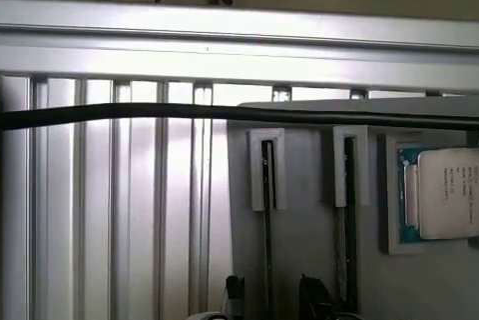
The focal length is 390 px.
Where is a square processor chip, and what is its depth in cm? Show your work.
Pixel: (451, 187)
Opposite edges: (450, 148), (455, 238)
Span in the image = √((455 − 450)² + (238 − 148)²) = 90 px
Physical span ≈ 4.2 cm
Depth = focal length × physical span ÷ span in the image = 390 × 4.2 ÷ 90 = 18.2 cm
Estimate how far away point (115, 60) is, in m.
0.193
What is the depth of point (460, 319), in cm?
19.9
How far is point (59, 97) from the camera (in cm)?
19.3
